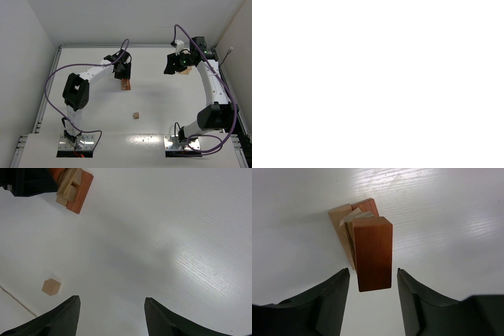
Tell me the distance between the camera and the tower at <75, 185>. (in cm) Number only.
37.9
Is the arm lined up on the tower at <75, 185>, give or take 4 centimetres?
No
